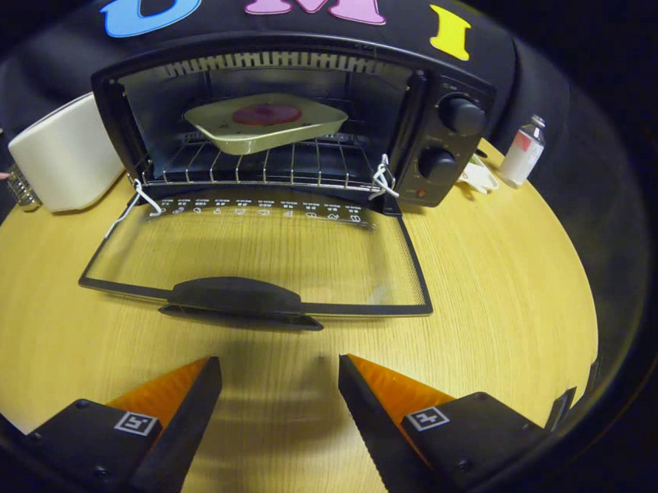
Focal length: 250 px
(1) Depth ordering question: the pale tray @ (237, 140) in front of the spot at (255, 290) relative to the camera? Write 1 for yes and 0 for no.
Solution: 0
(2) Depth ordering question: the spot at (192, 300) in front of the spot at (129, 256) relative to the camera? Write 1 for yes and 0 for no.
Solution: 1
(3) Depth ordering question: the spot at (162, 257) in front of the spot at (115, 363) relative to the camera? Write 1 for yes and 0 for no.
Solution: 0
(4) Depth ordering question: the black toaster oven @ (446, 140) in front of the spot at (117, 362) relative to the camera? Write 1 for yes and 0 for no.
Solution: 0
